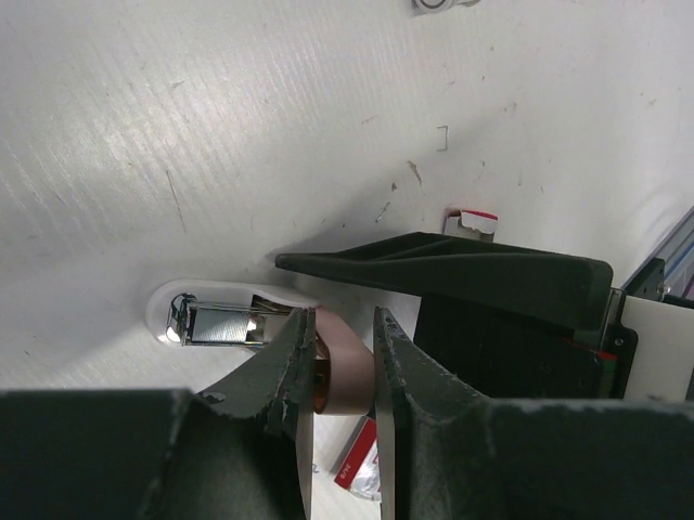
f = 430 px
**Question:** So how far away from us is pixel (52, 142) in this picture? Use cm. Just the number.
**Answer:** 13.0

**Question:** What's the range from the camera to pixel (554, 505)? Use cm. Just the number.
**Answer:** 2.9

**Question:** Pixel (659, 226) or pixel (557, 181), which one's closer?
**Answer:** pixel (557, 181)

**Question:** Which is the far one, pixel (268, 140) or pixel (548, 150)?
**Answer:** pixel (548, 150)

**Question:** Checking: how far is pixel (233, 218) from my camera right now? Use cm. Just the number.
**Answer:** 17.1

